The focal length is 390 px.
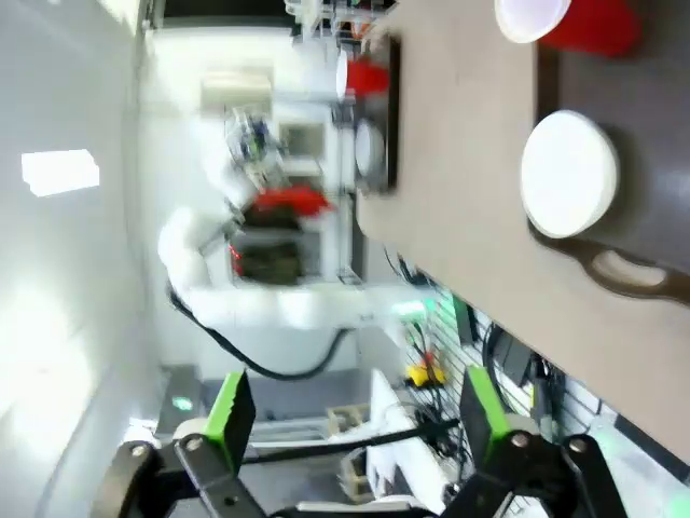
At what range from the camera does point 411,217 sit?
0.819 m

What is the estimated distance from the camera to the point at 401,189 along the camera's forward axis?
2.837 feet

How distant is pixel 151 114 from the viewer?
350.0 centimetres

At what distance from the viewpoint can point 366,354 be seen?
4.756 meters

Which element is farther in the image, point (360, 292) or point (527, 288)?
point (360, 292)

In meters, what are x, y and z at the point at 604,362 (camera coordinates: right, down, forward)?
(0.256, 0.095, 0.330)

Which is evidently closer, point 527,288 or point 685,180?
point 685,180

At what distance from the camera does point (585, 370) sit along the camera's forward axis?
0.356 metres

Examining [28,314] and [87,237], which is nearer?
[28,314]

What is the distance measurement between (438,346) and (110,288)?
3040 mm

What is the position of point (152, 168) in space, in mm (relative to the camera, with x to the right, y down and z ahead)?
(-2113, -1053, 3729)

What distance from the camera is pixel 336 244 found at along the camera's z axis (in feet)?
15.448

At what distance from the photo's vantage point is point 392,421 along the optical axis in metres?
1.200

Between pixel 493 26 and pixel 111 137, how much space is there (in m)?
3.536

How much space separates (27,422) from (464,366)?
2.389 metres

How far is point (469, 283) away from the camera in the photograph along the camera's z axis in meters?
0.603

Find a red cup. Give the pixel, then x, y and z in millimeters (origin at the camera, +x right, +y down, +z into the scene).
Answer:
(571,22), at (165, -183, 218)

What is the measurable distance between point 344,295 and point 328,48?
11.580 feet

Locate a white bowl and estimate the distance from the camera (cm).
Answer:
[570, 174], 30.4 cm
